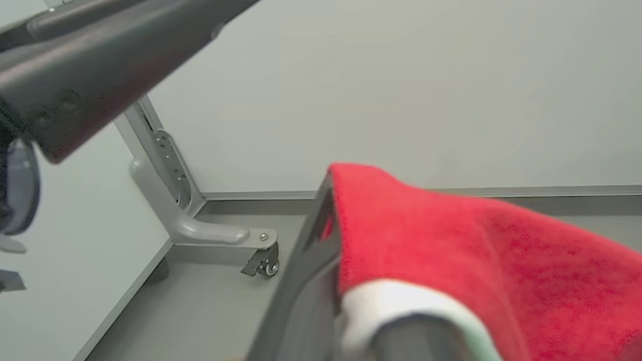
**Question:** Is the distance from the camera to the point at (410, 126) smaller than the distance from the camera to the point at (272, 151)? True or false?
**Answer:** true

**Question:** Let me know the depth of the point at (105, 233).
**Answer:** about 70.2 centimetres

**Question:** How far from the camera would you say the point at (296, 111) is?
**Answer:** about 74.3 centimetres

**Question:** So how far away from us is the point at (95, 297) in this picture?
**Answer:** about 68.6 centimetres

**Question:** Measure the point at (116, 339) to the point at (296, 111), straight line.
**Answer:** about 50.3 centimetres

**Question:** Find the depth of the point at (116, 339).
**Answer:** about 78.5 centimetres

